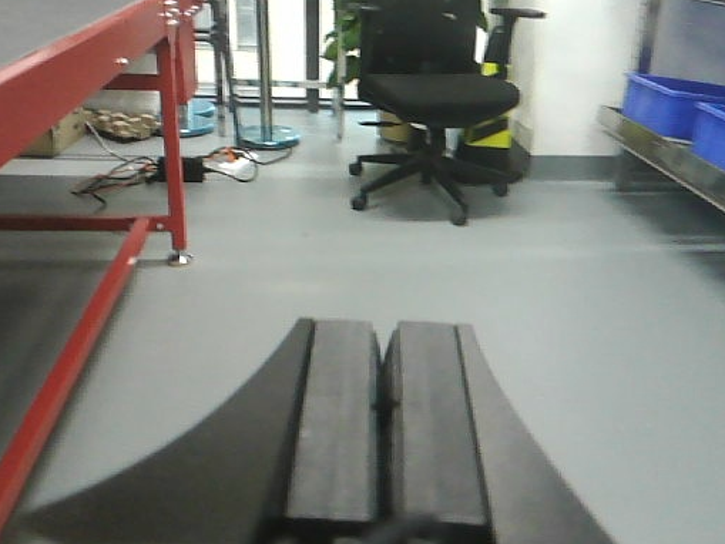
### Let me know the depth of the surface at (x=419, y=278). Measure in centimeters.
209.7 centimeters

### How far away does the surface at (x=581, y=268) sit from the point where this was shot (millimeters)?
2175 millimeters

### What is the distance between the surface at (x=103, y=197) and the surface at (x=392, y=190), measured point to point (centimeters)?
108.4 centimeters

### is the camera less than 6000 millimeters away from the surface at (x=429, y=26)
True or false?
true

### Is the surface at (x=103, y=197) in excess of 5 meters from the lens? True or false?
false

